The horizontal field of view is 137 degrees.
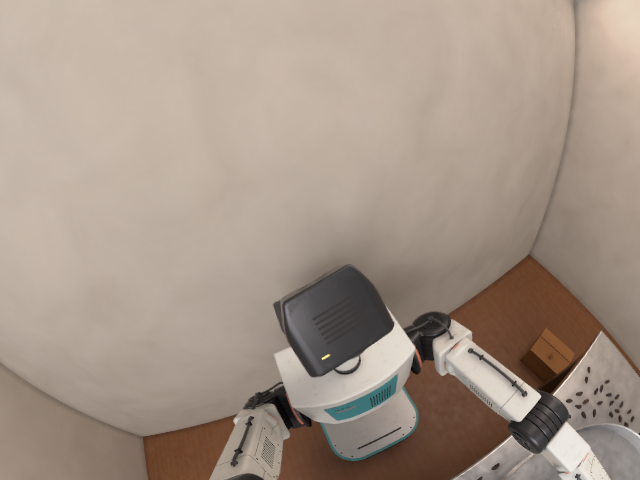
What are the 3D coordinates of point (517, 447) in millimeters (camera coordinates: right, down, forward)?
(646, 678, 508)

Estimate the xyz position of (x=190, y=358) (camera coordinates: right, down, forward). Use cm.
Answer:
(-57.4, 52.5, 100.7)

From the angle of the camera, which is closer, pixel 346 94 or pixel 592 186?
pixel 346 94

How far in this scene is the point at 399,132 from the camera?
0.751 metres

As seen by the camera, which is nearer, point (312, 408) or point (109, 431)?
point (312, 408)

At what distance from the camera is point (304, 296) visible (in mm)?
342

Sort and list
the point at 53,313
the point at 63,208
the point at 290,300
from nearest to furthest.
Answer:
the point at 290,300
the point at 63,208
the point at 53,313

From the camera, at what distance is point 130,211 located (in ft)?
1.909

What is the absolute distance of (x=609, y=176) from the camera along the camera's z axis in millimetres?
925

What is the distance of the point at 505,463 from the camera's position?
0.486 metres

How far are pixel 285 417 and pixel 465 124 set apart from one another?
3.598 ft

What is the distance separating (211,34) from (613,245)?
236.6 centimetres

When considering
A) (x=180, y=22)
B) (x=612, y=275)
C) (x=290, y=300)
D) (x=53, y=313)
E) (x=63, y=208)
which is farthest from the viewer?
(x=612, y=275)

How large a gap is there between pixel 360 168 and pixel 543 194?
160.4 cm

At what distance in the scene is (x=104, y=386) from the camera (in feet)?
3.024

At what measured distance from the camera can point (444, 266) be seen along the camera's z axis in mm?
1319

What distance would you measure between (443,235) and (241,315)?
944 millimetres

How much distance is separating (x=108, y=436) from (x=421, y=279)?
92.03 inches

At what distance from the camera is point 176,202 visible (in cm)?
62.6

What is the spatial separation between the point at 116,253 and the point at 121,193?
0.649 feet

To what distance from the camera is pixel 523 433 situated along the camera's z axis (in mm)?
291

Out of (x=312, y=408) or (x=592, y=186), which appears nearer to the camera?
(x=312, y=408)

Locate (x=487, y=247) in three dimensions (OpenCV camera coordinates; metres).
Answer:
(1.034, 0.046, 1.425)
